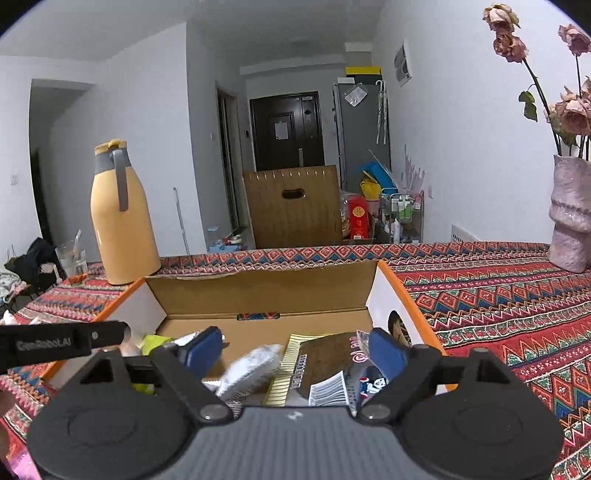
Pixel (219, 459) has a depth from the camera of 40 mm.
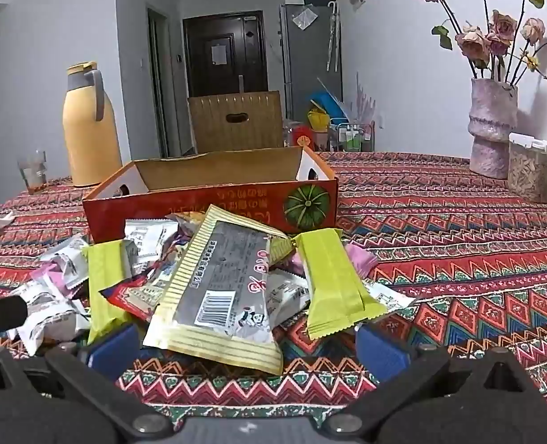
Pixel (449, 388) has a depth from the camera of 72 mm.
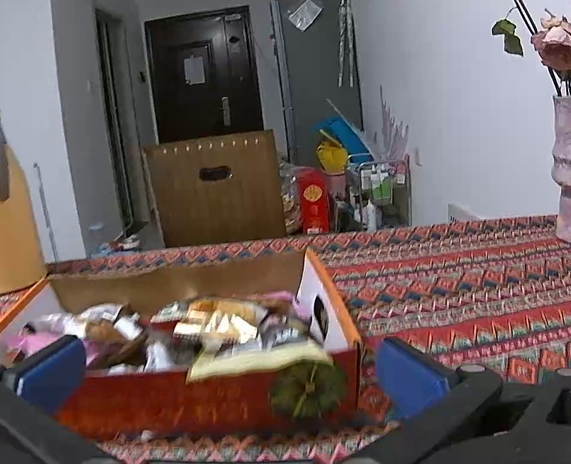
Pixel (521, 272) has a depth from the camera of 549 mm.
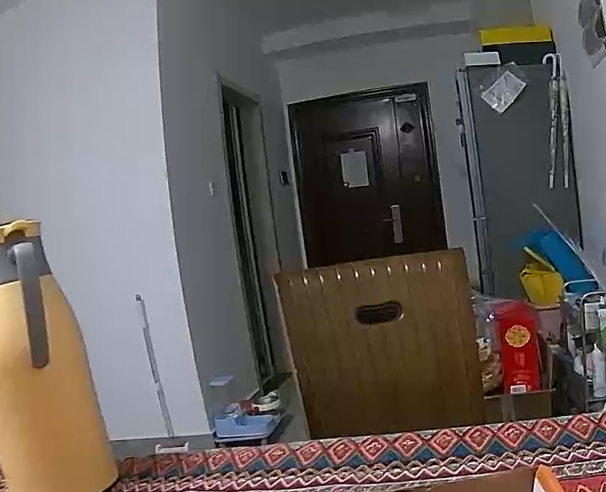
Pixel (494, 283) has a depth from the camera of 2854 mm.
